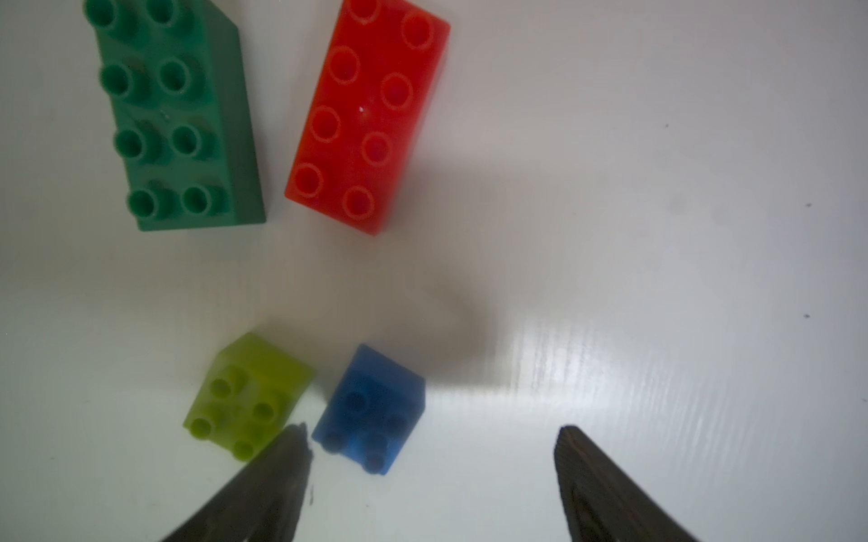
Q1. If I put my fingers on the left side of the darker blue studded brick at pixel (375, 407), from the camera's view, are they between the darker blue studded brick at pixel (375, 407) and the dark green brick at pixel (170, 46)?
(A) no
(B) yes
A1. (B)

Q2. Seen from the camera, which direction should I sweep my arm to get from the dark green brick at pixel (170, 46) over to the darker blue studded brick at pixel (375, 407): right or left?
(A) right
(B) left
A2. (A)

